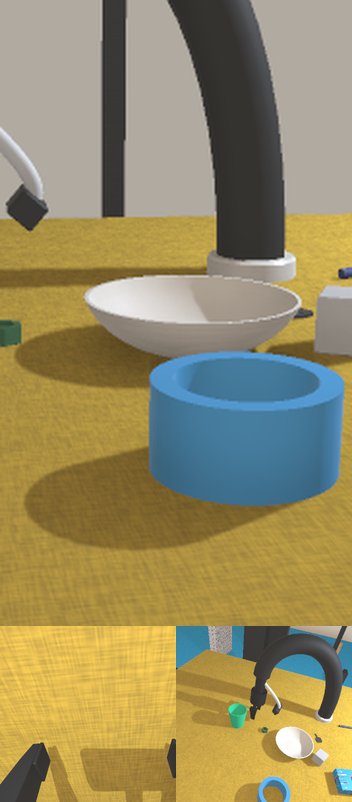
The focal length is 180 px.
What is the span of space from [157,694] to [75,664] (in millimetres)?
45

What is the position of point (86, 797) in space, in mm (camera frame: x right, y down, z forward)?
(-1, 79, 174)

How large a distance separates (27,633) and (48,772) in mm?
105

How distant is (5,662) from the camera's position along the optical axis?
3.48 inches

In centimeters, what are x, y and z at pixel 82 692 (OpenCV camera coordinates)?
(-0.3, -1.1, 9.6)

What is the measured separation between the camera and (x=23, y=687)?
97mm

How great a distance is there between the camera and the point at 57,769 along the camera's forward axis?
0.475 feet

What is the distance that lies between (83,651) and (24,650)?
2.6 centimetres

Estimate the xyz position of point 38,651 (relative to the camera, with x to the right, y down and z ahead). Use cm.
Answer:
(-2.2, -2.8, 8.4)

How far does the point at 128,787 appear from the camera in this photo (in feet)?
0.524

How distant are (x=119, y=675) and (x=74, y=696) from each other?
0.027 meters

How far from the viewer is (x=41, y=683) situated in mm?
95

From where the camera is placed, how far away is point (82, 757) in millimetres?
133

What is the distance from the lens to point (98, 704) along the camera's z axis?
0.101 m

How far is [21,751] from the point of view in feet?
0.433

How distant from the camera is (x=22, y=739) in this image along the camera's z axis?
12.4 cm
